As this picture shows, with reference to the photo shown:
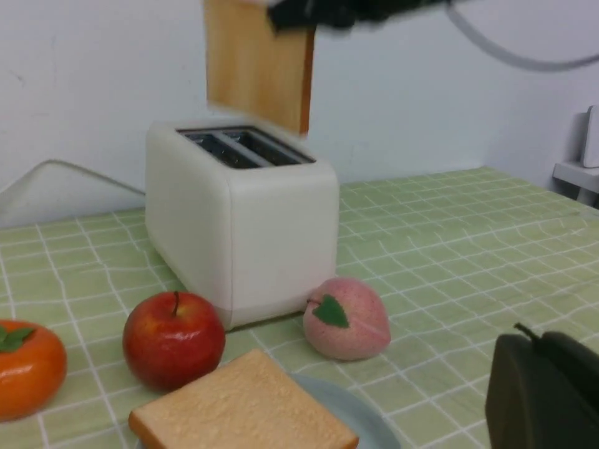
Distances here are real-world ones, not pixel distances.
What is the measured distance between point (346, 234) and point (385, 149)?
0.271 metres

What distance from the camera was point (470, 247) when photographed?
32.00 inches

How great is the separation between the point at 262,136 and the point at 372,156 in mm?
438

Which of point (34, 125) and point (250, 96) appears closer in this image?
point (250, 96)

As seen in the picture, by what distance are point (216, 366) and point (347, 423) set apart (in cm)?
11.4

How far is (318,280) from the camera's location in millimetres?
545

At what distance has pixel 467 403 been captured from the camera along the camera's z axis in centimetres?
48.3

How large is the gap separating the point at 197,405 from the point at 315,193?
0.212 m

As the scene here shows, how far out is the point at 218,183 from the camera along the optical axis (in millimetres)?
475

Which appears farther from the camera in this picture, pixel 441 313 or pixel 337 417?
pixel 441 313

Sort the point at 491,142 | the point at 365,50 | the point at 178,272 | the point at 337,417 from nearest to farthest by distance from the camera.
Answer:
the point at 337,417, the point at 178,272, the point at 365,50, the point at 491,142

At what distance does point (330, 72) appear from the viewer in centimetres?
89.1

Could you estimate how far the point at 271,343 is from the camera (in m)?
0.527

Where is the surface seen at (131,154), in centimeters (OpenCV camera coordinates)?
(-23.2, -9.7, 79.1)

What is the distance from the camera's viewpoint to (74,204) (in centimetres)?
77.9

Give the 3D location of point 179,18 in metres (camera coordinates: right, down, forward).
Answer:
(-0.157, -0.270, 0.749)

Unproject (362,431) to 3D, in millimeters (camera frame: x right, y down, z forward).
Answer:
(47, 157, 424)

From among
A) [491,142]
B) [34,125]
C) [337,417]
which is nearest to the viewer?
[337,417]

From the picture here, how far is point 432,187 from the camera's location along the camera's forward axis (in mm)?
1063

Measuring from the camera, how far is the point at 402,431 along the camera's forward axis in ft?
1.450

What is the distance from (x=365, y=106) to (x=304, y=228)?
19.44 inches

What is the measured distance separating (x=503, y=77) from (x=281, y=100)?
0.725m

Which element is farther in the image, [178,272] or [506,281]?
[506,281]
